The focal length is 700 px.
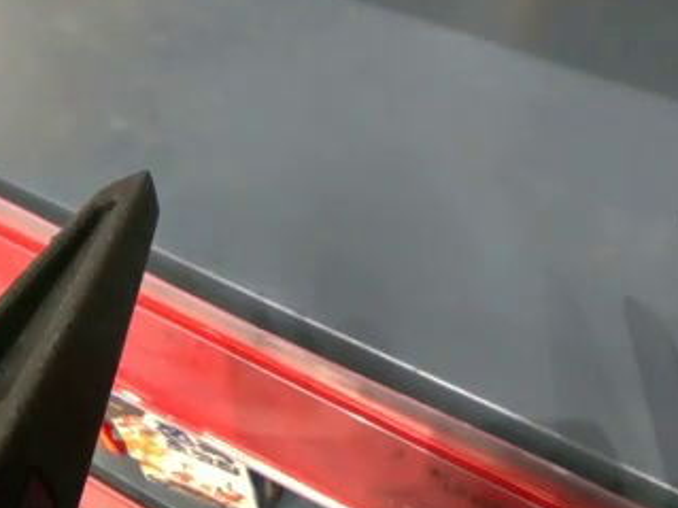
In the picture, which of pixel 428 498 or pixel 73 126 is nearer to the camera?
pixel 428 498

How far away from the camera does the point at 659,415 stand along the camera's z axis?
19.0cm

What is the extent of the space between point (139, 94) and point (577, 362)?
0.628 ft

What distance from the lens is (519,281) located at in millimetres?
218

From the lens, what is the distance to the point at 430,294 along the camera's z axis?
217mm

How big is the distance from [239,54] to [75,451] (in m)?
0.225

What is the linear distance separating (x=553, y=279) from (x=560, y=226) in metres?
0.023

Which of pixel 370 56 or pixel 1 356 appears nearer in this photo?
pixel 1 356

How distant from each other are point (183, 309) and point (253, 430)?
45 millimetres

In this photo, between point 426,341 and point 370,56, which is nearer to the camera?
point 426,341

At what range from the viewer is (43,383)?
0.273 ft

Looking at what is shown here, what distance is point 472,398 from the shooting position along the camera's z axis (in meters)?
0.191

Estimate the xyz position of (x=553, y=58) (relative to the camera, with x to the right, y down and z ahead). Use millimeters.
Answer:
(91, -83, 285)

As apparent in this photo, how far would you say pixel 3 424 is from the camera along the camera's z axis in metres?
0.076

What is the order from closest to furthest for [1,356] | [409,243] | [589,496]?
[1,356] → [589,496] → [409,243]

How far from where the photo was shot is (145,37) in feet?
0.977

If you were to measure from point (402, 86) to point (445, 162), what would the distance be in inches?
1.76

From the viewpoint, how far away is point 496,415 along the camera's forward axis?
0.187 m

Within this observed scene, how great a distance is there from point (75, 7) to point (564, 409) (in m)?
0.266

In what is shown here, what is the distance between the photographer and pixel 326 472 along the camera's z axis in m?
0.213

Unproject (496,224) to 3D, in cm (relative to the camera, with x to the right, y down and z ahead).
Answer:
(5.3, -1.0, 23.3)

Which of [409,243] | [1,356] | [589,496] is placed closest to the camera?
[1,356]

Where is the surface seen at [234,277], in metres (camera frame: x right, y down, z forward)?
(-0.032, 0.007, 0.221)
